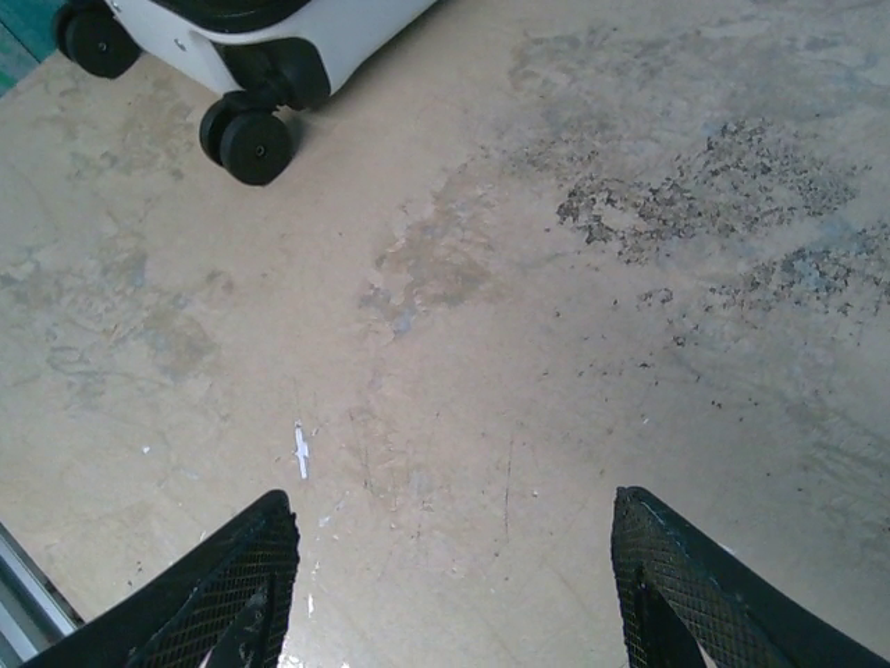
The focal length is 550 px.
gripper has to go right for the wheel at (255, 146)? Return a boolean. false
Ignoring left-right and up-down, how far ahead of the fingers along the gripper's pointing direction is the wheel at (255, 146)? 14.1 in.
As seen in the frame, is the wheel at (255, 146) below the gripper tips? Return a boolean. False.
